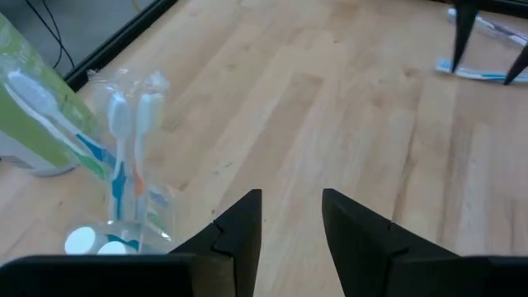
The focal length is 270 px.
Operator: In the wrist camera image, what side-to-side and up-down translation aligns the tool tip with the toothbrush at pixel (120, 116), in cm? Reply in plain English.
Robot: About 11.2 cm to the left and 1.5 cm up.
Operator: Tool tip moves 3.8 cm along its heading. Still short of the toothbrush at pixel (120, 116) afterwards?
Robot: Yes.
